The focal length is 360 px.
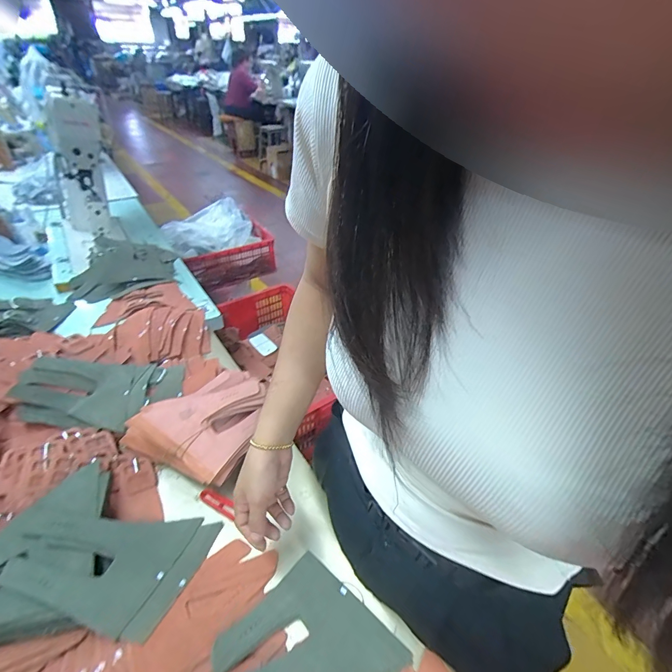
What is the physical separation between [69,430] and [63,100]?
0.812m

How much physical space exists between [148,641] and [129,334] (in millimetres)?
561

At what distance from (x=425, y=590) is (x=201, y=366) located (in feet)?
1.909

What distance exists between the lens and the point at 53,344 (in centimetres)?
69.3

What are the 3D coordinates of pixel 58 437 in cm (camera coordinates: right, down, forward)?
(-43.9, 16.1, 57.6)

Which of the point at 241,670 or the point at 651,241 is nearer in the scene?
the point at 651,241

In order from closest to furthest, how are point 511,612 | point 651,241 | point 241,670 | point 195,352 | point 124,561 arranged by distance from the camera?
point 651,241, point 511,612, point 241,670, point 124,561, point 195,352

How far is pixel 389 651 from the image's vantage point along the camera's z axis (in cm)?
42.9

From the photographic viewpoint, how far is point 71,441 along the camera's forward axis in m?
0.570

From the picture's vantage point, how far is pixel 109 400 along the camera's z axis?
64.9 cm

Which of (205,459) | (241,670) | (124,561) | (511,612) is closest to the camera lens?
(511,612)

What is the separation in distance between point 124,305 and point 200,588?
0.694 m

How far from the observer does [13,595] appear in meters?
0.405

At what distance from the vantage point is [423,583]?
33.3 cm

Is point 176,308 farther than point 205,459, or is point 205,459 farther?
point 176,308

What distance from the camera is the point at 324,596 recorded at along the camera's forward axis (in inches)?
18.62

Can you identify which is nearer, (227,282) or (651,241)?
(651,241)

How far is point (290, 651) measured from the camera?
423 millimetres

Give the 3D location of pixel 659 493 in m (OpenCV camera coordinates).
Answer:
(0.137, 0.067, 0.155)

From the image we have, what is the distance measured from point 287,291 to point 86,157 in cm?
70.9

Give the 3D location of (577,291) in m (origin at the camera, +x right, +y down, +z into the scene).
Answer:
(0.109, -0.020, 0.164)

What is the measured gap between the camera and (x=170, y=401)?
0.606 m

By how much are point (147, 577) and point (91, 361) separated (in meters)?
0.430
